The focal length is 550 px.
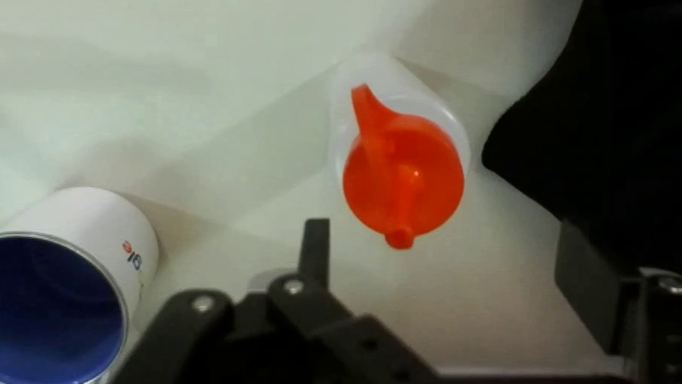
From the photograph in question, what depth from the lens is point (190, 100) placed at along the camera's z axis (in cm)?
34.7

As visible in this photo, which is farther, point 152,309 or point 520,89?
point 152,309

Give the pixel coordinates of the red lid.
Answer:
[403,178]

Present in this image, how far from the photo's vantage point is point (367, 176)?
18.7cm

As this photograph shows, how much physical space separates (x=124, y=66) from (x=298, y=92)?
0.353 ft

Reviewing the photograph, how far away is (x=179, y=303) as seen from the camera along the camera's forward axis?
0.114 metres

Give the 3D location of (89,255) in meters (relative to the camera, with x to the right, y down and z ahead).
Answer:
(-0.129, 0.033, 0.284)

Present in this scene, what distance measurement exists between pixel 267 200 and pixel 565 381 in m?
0.293

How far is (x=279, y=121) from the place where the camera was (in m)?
0.356

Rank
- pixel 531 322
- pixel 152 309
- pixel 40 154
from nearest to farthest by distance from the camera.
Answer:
1. pixel 40 154
2. pixel 152 309
3. pixel 531 322

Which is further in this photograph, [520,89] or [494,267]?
[494,267]

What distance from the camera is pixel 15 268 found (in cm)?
34.5

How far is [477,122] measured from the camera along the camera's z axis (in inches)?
14.35

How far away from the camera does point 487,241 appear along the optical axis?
39.5 cm

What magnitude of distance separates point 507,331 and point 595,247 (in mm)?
304

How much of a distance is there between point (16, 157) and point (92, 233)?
0.309 ft

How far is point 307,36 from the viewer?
339mm

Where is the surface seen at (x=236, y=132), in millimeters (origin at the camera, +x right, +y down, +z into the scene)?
(-68, -39, 356)
